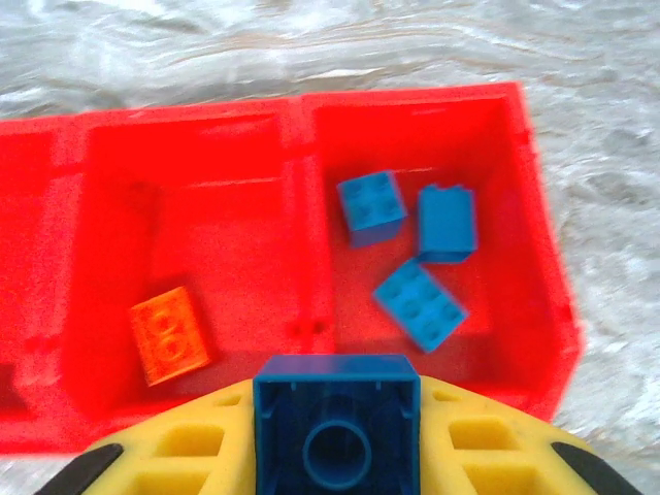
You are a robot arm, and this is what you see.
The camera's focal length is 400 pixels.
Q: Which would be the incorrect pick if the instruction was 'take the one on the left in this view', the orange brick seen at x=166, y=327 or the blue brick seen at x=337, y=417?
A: the blue brick
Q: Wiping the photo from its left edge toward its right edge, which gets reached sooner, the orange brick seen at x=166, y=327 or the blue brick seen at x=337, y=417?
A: the orange brick
